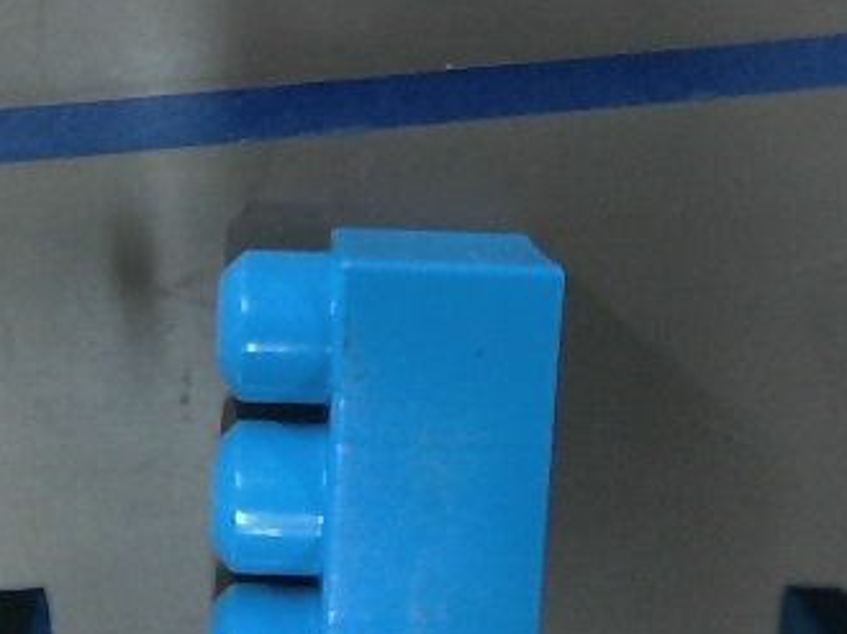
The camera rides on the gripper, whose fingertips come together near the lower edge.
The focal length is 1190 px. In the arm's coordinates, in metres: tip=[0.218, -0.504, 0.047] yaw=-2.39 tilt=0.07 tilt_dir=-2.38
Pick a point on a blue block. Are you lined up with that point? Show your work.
Blue block: at (388, 514)
Where the gripper would land: (391, 506)
Offset right in the image ≈ -0.001 m
Offset up in the image ≈ -0.002 m
Image right, in the arm's axes = (cos(yaw), sin(yaw)) = (cos(-2.39), sin(-2.39)) = (-0.731, -0.683)
Image up, in the arm's axes = (-sin(yaw), cos(yaw)) = (0.683, -0.731)
Move = offset right × image right + offset up × image up = -0.001 × (-0.731, -0.683) + (-0.002) × (0.683, -0.731) = (-0.001, 0.002) m
Target = tip + move = (0.218, -0.504) + (-0.001, 0.002) = (0.217, -0.502) m
Distance to move = √((-0.001)² + 0.002²) = 0.002 m
Lined up (within 0.02 m)? 0.002 < 0.02, so yes
